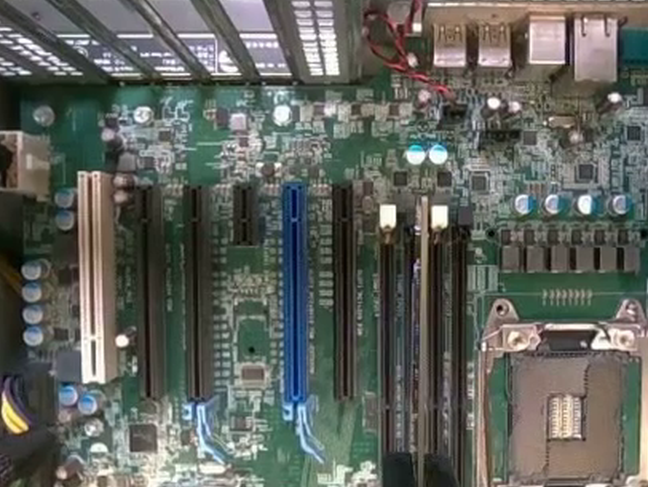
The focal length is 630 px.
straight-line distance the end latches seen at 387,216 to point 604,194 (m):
0.096
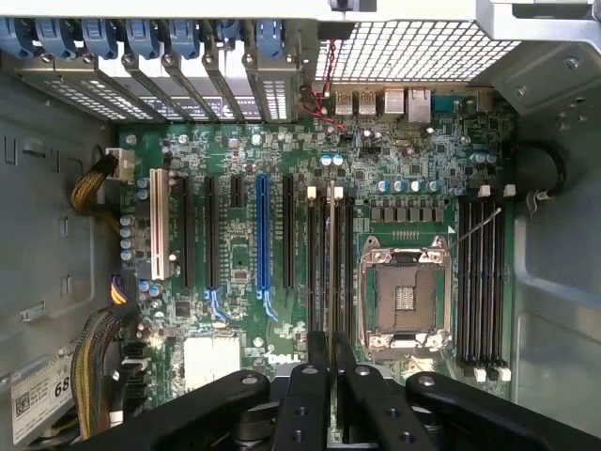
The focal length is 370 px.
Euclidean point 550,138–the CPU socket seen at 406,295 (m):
0.156
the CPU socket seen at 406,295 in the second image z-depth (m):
0.303
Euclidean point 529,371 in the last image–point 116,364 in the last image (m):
0.330
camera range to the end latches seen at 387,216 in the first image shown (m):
0.249
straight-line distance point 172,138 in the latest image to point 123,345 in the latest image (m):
0.173
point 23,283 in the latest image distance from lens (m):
0.203
